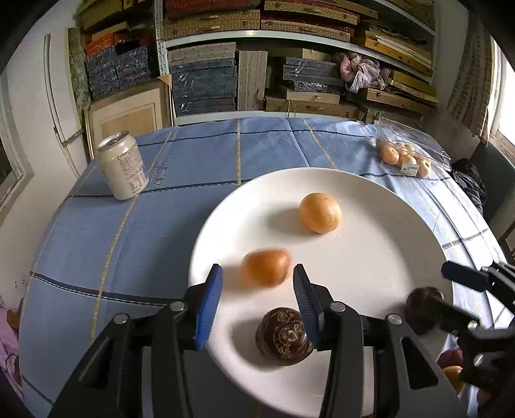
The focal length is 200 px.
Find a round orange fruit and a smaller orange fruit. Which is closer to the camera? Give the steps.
Round orange fruit: pixel (320, 212), depth ≈ 18.5 cm
Smaller orange fruit: pixel (266, 267), depth ≈ 13.7 cm
Depths: 13.7 < 18.5
Closer: smaller orange fruit
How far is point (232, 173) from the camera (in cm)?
28.3
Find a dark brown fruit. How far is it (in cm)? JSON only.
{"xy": [283, 336], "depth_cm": 11.0}
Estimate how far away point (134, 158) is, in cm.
22.1
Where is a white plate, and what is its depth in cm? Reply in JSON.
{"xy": [370, 267], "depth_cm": 17.2}
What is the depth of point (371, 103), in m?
0.947
